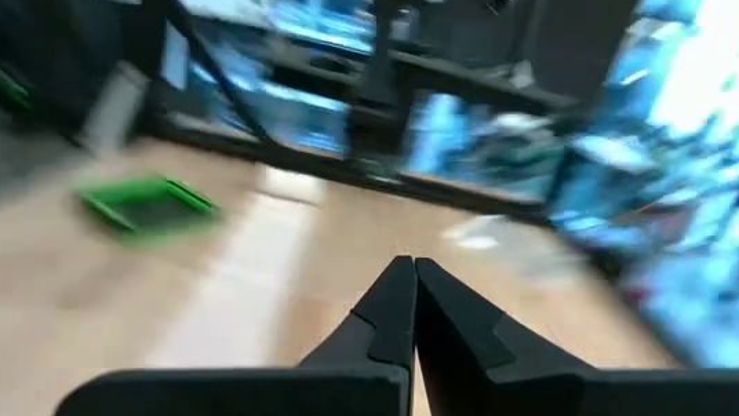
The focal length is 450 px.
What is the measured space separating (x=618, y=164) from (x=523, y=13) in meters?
1.398

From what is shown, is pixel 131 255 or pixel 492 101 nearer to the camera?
pixel 131 255

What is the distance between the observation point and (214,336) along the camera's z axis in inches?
13.19

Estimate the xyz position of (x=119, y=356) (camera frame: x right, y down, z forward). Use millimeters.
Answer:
(-165, 98, 296)

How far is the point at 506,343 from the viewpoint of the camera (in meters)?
0.065

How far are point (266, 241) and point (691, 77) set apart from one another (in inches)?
129.88

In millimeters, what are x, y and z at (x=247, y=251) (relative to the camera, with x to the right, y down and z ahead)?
(-127, 45, 466)

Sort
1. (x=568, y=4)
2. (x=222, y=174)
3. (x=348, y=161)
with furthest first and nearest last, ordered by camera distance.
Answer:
(x=568, y=4) → (x=348, y=161) → (x=222, y=174)

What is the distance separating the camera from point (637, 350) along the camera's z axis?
47.9cm

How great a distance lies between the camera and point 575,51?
153.0 cm

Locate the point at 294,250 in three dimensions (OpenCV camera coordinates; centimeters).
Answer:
(-8.3, 4.6, 49.5)

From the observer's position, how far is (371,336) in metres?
0.067

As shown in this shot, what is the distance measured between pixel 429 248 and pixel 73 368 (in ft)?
1.362

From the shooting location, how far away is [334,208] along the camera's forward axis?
2.105ft

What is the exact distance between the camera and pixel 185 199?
51.8 centimetres

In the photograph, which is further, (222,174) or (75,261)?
(222,174)

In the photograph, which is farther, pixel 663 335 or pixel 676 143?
pixel 676 143

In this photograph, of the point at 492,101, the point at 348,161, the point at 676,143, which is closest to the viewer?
the point at 348,161

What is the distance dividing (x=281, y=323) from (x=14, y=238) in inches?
9.61

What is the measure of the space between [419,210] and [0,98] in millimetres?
697

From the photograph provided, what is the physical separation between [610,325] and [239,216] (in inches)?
17.85

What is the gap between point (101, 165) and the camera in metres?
0.574

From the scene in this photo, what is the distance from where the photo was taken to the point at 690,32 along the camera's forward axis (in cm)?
279.5
